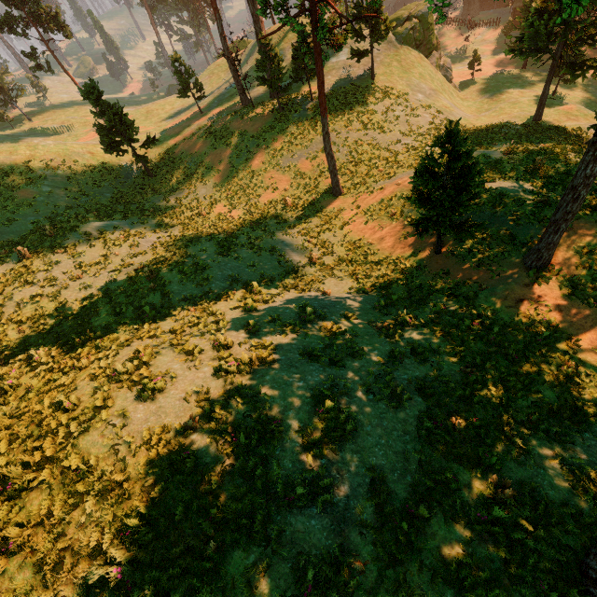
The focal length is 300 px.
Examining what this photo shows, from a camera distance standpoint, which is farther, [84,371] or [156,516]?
[84,371]

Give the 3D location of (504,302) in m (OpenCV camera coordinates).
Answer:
(7.97, 0.16, 11.56)

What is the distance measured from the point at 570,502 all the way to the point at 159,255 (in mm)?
19606

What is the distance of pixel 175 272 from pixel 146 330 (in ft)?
15.7

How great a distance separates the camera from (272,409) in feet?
24.3

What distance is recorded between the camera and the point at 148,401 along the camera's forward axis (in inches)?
293

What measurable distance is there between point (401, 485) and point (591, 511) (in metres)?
4.03

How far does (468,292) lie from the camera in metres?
12.6

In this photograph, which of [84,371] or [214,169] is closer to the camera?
[84,371]

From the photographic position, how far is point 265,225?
21.8 metres

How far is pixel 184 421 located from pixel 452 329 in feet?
30.5

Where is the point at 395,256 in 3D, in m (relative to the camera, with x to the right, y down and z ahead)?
(5.34, -2.35, 16.52)

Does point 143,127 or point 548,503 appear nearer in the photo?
point 548,503

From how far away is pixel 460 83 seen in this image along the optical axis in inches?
1742

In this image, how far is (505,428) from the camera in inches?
314

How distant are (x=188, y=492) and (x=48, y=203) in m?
29.7

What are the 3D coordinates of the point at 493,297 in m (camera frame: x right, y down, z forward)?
(7.78, -0.06, 11.88)

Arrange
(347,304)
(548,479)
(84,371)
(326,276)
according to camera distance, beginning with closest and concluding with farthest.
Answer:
1. (548,479)
2. (84,371)
3. (347,304)
4. (326,276)

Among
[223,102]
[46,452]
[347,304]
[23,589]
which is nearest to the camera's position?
[23,589]

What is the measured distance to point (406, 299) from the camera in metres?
13.2

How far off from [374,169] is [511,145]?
9.36 m

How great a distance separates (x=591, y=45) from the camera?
25406 mm

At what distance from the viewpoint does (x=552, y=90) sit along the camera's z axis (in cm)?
3884
